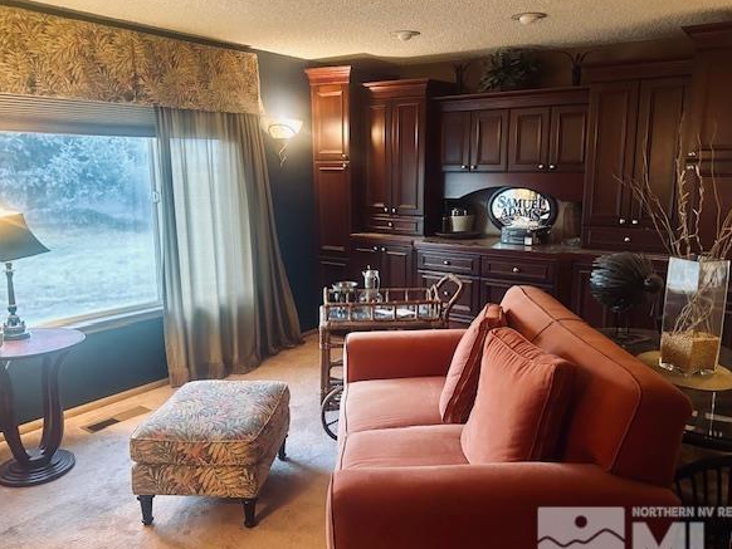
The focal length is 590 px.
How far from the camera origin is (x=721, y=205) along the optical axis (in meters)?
3.57

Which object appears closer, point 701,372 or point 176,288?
point 701,372

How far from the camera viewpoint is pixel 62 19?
326cm

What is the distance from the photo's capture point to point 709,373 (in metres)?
2.21

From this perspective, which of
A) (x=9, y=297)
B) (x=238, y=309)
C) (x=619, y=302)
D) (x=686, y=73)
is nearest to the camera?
(x=619, y=302)

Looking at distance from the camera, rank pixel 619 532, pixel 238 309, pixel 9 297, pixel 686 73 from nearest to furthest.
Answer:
1. pixel 619 532
2. pixel 9 297
3. pixel 686 73
4. pixel 238 309

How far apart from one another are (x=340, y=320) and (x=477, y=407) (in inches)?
54.9

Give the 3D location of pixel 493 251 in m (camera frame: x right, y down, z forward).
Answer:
(0.95, -0.17, 4.37)

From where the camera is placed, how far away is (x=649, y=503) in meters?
1.56

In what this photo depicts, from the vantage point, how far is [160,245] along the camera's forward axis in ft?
13.5

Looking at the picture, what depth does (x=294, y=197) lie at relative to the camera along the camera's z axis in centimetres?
506

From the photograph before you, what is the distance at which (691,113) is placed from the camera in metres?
3.60

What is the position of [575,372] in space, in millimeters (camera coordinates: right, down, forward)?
(609, 285, 1703)

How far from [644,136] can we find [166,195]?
320 centimetres

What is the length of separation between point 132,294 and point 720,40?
13.2 ft

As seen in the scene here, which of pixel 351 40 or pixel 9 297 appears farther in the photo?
pixel 351 40

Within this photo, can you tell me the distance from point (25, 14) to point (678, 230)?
3992 mm

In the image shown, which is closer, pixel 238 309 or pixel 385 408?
pixel 385 408

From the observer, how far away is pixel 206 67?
404 centimetres

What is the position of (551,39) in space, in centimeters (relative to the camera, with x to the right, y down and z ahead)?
(130, -165, 410)

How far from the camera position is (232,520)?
254 centimetres

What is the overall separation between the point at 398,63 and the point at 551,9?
1.93 m

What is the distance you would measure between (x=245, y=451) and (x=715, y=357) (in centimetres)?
186
